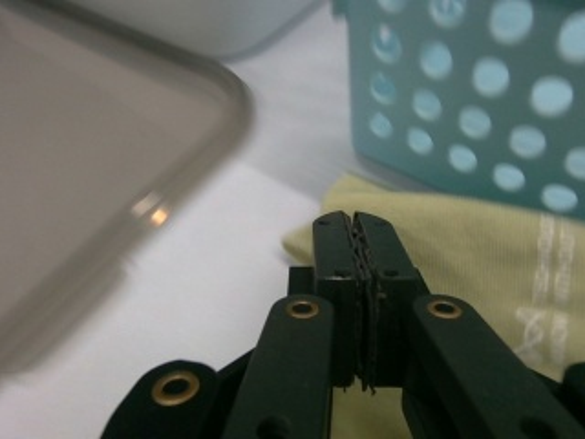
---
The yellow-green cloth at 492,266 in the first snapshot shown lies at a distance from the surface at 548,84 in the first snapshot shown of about 4.5 centimeters.
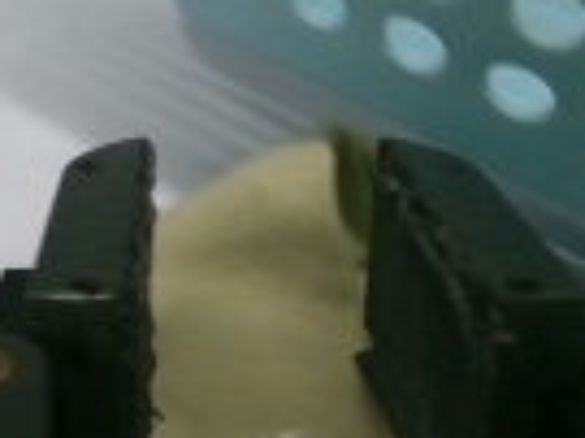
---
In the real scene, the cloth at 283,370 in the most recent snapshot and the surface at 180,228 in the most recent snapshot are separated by 2.1 centimeters, point to point.
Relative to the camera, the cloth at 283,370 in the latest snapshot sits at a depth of 9.7 centimeters.
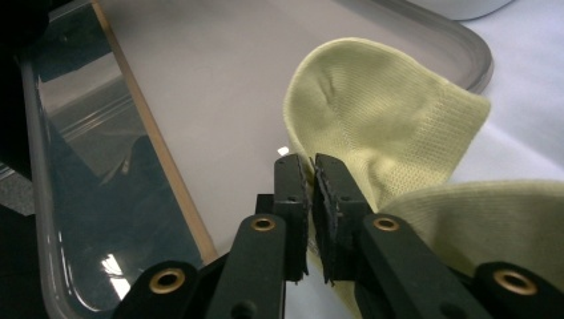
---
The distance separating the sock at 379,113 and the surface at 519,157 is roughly 7.1 centimeters.
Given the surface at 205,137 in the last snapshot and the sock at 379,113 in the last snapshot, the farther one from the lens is the surface at 205,137 in the last snapshot.
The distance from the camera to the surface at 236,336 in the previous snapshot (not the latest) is 9.9 centimeters.
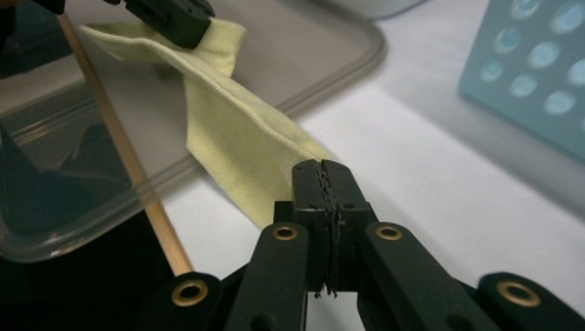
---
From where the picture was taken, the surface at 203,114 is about 13.1 centimeters away.
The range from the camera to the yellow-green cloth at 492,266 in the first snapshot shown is 8.9 centimeters.
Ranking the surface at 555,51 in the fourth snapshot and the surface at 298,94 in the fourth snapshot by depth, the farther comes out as the surface at 298,94 in the fourth snapshot.
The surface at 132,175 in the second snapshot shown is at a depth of 8.9 centimeters.
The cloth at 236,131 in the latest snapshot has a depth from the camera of 11.7 centimeters.
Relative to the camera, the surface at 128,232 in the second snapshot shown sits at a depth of 8.0 centimeters.
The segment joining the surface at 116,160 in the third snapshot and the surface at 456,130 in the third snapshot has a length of 16.1 centimeters.
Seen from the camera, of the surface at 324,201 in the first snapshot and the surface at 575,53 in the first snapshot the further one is the surface at 324,201 in the first snapshot.
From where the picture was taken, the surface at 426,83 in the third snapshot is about 8.3 centimeters away.
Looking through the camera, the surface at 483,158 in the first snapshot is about 11.8 centimeters away.
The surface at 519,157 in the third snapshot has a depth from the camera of 11.7 centimeters.
